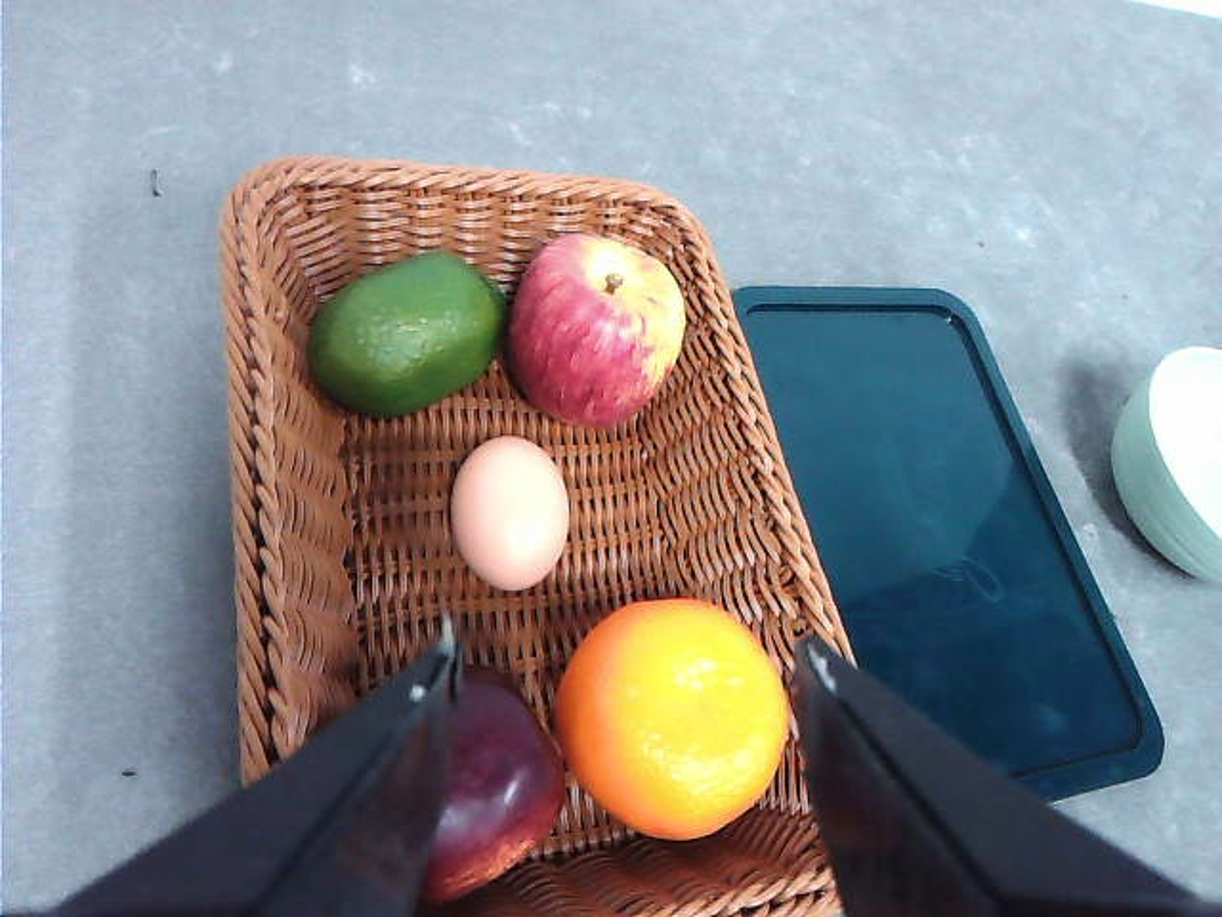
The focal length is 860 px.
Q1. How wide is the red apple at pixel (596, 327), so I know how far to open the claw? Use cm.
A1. 6.9cm wide.

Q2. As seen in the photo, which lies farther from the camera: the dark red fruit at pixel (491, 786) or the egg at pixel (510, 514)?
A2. The egg, I'd say.

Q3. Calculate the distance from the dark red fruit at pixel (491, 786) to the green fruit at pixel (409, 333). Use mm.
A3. Close to 162mm.

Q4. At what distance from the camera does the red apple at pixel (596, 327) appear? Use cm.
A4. Maybe 32.7cm.

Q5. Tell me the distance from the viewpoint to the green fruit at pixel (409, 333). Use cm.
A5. Its depth is about 31.9cm.

